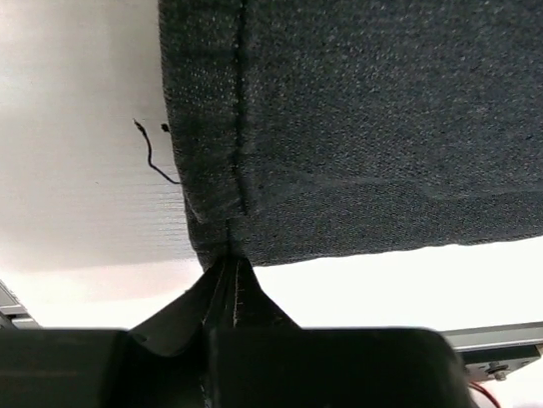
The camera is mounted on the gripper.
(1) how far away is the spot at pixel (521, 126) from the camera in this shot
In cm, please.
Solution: It's 13.3 centimetres away.
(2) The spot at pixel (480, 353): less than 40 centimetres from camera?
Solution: Yep
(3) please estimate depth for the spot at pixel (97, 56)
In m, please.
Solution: I'd estimate 0.091 metres.
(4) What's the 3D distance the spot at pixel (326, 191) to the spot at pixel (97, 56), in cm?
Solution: They're about 8.3 centimetres apart.
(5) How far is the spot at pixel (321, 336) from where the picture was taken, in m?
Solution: Maybe 0.033 metres.
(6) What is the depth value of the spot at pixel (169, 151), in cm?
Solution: Depth: 11.8 centimetres.
